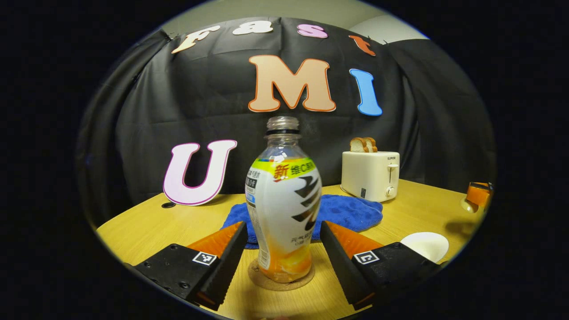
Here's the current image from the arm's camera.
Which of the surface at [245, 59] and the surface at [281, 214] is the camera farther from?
The surface at [245, 59].
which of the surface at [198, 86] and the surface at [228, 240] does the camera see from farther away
The surface at [198, 86].
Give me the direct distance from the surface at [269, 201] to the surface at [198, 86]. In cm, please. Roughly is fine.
About 62 cm.
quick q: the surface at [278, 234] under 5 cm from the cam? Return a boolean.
False
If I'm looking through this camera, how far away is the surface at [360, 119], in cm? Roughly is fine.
About 57 cm.
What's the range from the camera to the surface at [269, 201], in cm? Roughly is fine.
About 9 cm.
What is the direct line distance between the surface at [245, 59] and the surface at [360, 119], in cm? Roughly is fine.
About 59 cm.
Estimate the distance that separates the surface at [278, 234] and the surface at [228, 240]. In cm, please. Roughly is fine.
About 5 cm.
